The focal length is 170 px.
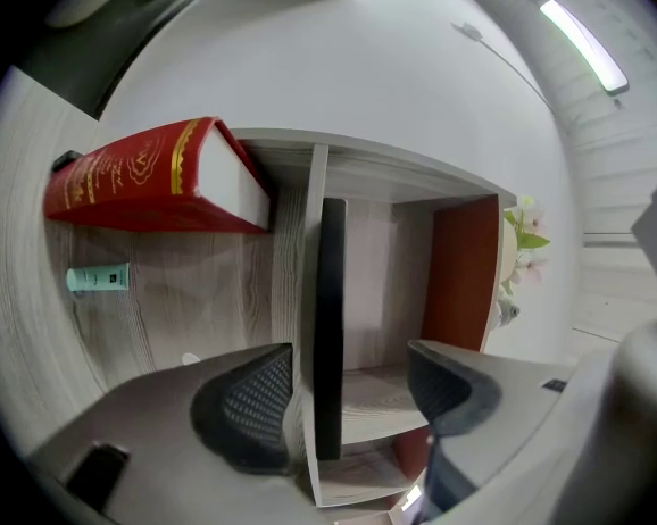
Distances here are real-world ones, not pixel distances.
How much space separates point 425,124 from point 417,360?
383 mm

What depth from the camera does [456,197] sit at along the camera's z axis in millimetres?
178

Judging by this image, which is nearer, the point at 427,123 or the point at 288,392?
the point at 288,392

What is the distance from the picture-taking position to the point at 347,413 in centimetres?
19.1

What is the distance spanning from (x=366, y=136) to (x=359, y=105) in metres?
0.072

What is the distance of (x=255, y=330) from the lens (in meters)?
0.250

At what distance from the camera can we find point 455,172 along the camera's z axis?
0.128 metres

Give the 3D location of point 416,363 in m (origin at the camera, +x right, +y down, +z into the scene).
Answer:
(0.049, 0.058, 0.082)

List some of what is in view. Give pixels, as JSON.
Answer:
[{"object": "red book", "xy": [141, 184]}]

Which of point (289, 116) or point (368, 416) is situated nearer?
point (368, 416)

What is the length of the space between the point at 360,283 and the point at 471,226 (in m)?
0.180

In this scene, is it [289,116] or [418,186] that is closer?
[418,186]

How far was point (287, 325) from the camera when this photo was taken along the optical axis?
249 millimetres

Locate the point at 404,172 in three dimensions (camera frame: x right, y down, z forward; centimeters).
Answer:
(7.1, -8.7, 14.4)

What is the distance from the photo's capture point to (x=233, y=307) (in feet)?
0.795

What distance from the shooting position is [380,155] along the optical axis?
12.2 centimetres

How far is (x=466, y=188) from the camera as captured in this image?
146 millimetres

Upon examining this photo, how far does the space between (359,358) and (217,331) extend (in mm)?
243
